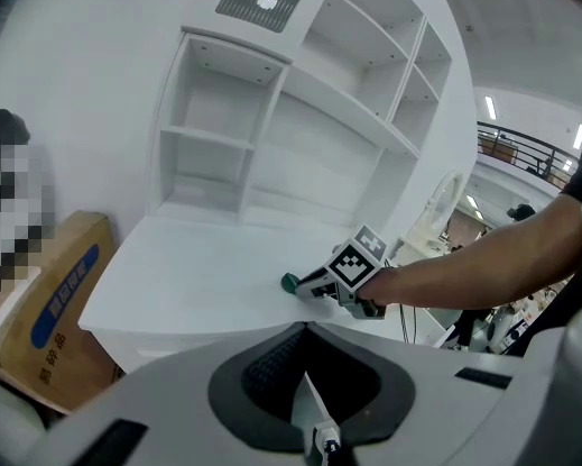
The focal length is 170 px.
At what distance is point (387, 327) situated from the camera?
517 mm

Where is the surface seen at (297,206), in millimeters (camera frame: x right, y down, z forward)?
(33, -136, 849)

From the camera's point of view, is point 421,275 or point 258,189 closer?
point 421,275

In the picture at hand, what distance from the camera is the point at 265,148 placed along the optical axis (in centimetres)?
67.6

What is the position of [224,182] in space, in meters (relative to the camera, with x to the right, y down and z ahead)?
(-0.277, -0.211, 0.678)

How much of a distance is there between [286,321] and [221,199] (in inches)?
23.11

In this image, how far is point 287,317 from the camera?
297 millimetres

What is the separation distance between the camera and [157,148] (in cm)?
36.3

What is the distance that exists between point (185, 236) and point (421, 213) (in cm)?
175.6

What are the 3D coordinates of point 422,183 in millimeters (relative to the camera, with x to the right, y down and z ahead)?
(1034, -405, 1110)

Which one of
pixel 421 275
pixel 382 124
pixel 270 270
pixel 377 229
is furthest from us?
pixel 377 229

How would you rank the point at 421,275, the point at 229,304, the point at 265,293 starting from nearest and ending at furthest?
the point at 421,275 → the point at 229,304 → the point at 265,293

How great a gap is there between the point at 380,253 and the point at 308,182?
0.643 metres

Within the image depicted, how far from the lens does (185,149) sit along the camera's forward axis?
565 millimetres

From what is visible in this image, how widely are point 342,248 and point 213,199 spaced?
24.01 inches

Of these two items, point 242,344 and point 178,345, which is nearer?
point 242,344

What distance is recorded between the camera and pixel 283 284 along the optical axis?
1.197ft

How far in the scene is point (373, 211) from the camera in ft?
2.893

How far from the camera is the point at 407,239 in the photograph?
1.371 meters

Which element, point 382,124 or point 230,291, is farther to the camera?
point 382,124

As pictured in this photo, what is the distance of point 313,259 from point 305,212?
0.408m

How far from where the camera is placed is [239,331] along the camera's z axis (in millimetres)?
242

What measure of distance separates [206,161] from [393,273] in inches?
28.02
